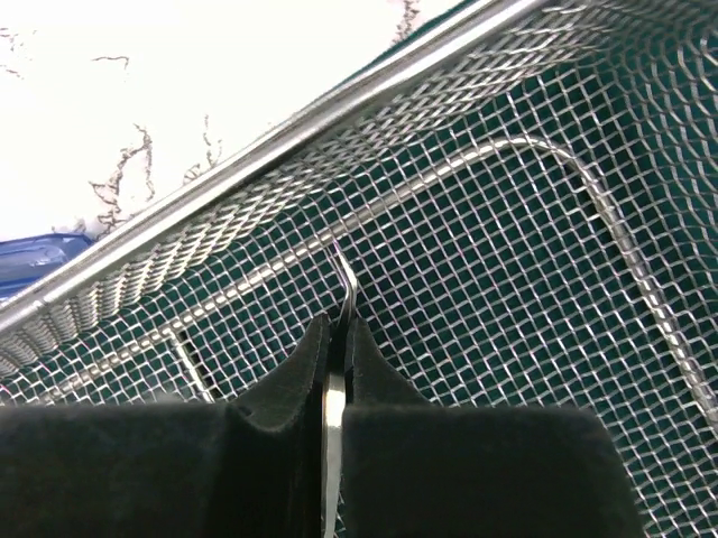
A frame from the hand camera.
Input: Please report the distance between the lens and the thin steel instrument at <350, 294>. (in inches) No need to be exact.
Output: 6 in
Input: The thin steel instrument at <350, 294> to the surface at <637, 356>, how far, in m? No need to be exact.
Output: 0.10 m
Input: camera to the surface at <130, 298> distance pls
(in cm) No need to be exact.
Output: 15 cm
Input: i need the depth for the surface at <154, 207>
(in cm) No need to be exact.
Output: 9 cm
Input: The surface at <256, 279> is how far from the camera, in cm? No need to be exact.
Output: 16 cm
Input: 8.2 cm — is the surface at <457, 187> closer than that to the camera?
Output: No
